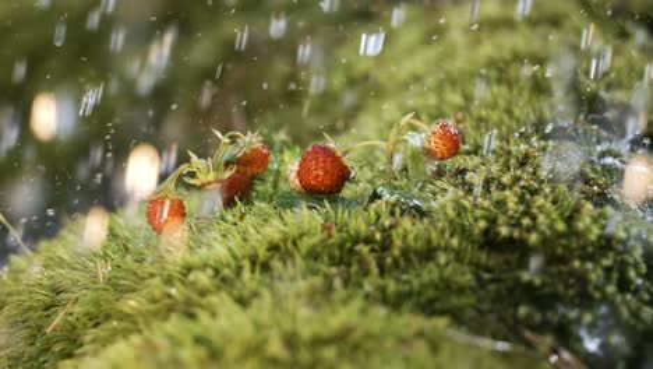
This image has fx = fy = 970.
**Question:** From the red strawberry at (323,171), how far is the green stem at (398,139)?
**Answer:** I get 0.02 meters.

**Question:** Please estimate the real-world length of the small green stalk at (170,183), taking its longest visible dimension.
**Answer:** Maybe 0.01 meters.

